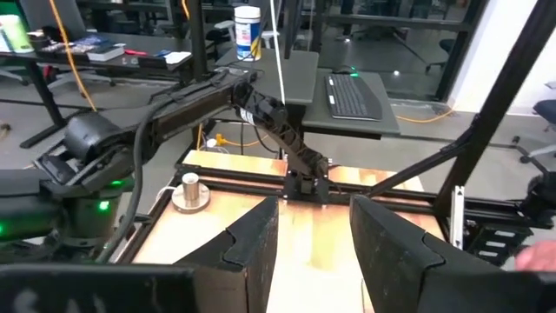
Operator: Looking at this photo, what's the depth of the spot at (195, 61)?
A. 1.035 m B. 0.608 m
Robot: A.
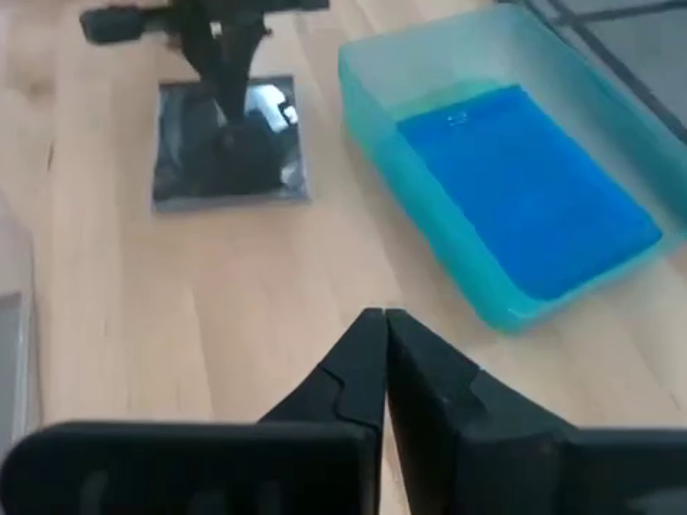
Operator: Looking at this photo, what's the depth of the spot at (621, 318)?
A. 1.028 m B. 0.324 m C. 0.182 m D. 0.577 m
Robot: B.
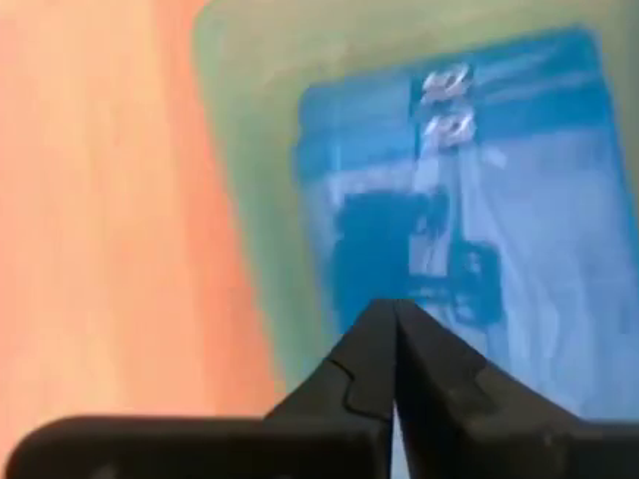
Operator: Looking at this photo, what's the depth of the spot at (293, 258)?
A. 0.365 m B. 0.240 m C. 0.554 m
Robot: B.
